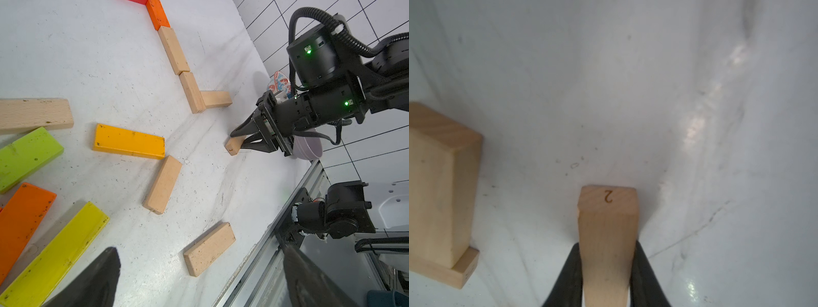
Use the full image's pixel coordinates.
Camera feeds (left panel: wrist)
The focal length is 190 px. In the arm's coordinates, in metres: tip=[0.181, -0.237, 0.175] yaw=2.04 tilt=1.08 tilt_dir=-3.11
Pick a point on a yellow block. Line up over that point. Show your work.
Yellow block: pixel (55, 259)
Where the gripper would land: (107, 250)
Offset right in the picture ≈ -0.047 m
Offset up in the picture ≈ -0.006 m
Picture right, in the arm's axes = (cos(yaw), sin(yaw)) = (cos(2.04), sin(2.04)) = (-0.452, 0.892)
Picture up, in the arm's axes = (-sin(yaw), cos(yaw)) = (-0.892, -0.452)
Move = offset right × picture right + offset up × picture up = -0.047 × (-0.452, 0.892) + (-0.006) × (-0.892, -0.452) = (0.027, -0.039) m
Goal = tip + move = (0.181, -0.237) + (0.027, -0.039) = (0.208, -0.276) m
Length of the move = √(0.027² + (-0.039)²) = 0.047 m
Lined up to begin with (within 0.02 m)? 0.047 ≥ 0.02, so no
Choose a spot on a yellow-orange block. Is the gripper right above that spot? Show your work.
Yellow-orange block: pixel (129, 141)
Where the gripper would land: (107, 250)
Offset right in the picture ≈ 0.000 m
Offset up in the picture ≈ 0.119 m
Picture right, in the arm's axes = (cos(yaw), sin(yaw)) = (cos(2.04), sin(2.04)) = (-0.452, 0.892)
Picture up, in the arm's axes = (-sin(yaw), cos(yaw)) = (-0.892, -0.452)
Move = offset right × picture right + offset up × picture up = 0.000 × (-0.452, 0.892) + 0.119 × (-0.892, -0.452) = (-0.106, -0.054) m
Goal = tip + move = (0.181, -0.237) + (-0.106, -0.054) = (0.075, -0.291) m
Length of the move = √((-0.106)² + (-0.054)²) = 0.119 m
Lined up (within 0.02 m)? 0.119 ≥ 0.02, so no
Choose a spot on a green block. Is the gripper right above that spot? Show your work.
Green block: pixel (17, 159)
Where the gripper would land: (107, 250)
Offset right in the picture ≈ -0.096 m
Offset up in the picture ≈ 0.071 m
Picture right, in the arm's axes = (cos(yaw), sin(yaw)) = (cos(2.04), sin(2.04)) = (-0.452, 0.892)
Picture up, in the arm's axes = (-sin(yaw), cos(yaw)) = (-0.892, -0.452)
Move = offset right × picture right + offset up × picture up = -0.096 × (-0.452, 0.892) + 0.071 × (-0.892, -0.452) = (-0.020, -0.118) m
Goal = tip + move = (0.181, -0.237) + (-0.020, -0.118) = (0.161, -0.355) m
Length of the move = √((-0.020)² + (-0.118)²) = 0.120 m
Lined up (within 0.02 m)? 0.120 ≥ 0.02, so no
